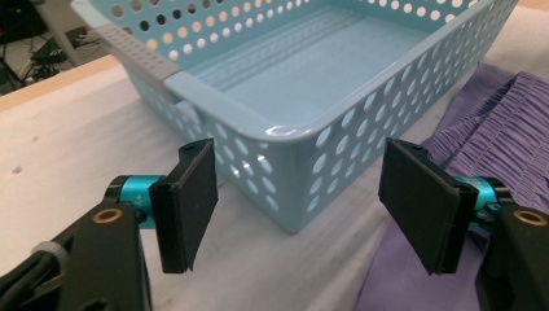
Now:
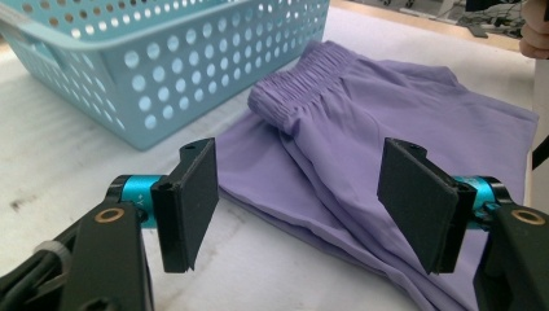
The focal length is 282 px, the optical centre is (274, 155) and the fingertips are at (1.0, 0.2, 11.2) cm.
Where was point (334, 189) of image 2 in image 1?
out of view
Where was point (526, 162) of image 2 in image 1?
out of view
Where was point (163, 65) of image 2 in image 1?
[350, 133]
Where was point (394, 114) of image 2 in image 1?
out of view
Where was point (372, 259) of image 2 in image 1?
out of view
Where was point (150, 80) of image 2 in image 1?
[331, 156]
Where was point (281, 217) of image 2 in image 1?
out of view
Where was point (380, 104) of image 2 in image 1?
out of view
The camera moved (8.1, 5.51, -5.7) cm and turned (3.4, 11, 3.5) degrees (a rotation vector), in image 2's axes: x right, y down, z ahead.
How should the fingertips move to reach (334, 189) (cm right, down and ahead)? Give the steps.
Same point in image 1: out of view, so can't triangulate
Depth by eye ≈ 15.7 cm
Right of the camera = (x - centre x) · depth / focal length = (334 - 274) · 15.7 / 282 = 3.3 cm
Down from the camera = (y - centre y) · depth / focal length = (189 - 155) · 15.7 / 282 = 1.9 cm
Offset = (right, down, depth) - fingertips = (3.3, 1.9, 15.7) - (1.0, 0.2, 11.2) = (2.3, 1.7, 4.5) cm
If I closed now, would that point be between the fingertips? no
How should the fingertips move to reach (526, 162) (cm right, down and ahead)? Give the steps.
Same point in image 1: out of view, so can't triangulate
Depth by eye ≈ 19.9 cm
Right of the camera ≈ 18.0 cm
Down from the camera ≈ 0.5 cm
Offset = (right, down, depth) - fingertips = (18.0, 0.5, 19.9) - (1.0, 0.2, 11.2) = (17.0, 0.3, 8.7) cm
If I closed now, would that point be between the fingertips? no
